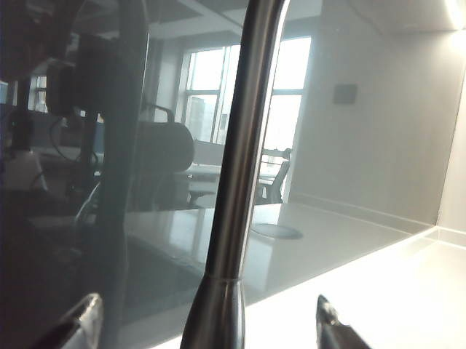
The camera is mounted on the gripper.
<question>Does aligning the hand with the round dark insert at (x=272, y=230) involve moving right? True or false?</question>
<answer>true</answer>
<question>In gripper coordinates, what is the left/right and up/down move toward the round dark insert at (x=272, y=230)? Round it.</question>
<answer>You'd move 5cm right and 17cm down.</answer>
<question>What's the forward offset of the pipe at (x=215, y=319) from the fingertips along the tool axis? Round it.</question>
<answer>Around 7cm forward.</answer>
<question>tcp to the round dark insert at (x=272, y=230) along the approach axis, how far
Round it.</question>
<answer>Approximately 25cm.</answer>
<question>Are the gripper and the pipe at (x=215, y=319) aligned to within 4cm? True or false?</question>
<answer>false</answer>
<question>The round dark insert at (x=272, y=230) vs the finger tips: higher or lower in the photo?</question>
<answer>The round dark insert at (x=272, y=230) is higher in the photo.</answer>
